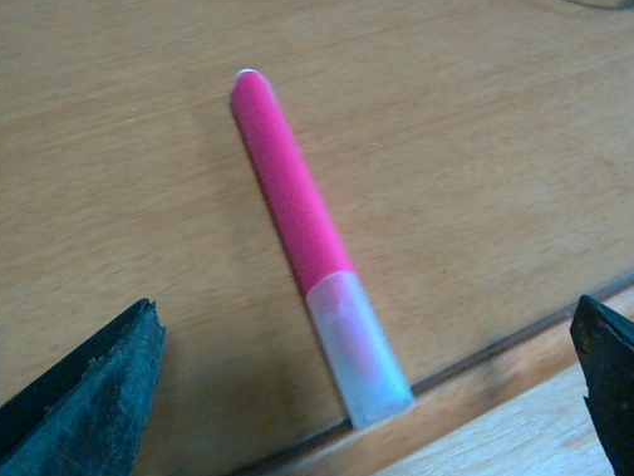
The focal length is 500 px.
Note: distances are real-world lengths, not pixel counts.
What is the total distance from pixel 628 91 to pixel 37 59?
0.249m

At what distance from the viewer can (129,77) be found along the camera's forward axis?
0.203 m

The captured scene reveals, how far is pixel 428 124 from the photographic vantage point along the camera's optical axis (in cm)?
18.6

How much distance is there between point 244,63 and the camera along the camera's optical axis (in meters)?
0.209

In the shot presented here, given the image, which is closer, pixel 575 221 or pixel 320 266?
pixel 320 266

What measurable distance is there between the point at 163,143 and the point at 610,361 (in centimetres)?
15.1

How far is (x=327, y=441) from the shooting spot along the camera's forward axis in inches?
4.77

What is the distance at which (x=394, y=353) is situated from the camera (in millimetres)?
132

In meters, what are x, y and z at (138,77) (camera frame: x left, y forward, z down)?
(0.074, 0.203, -0.066)

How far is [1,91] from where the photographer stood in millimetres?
198

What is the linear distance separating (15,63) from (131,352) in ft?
0.596

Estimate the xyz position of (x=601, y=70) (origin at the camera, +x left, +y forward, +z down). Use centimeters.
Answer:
(-12.1, 21.0, -7.1)

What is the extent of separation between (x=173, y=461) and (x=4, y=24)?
0.728ft

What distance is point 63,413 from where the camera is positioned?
0.071m

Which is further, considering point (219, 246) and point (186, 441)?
point (219, 246)

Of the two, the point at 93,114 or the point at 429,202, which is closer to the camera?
the point at 429,202

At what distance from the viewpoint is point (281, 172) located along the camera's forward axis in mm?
155
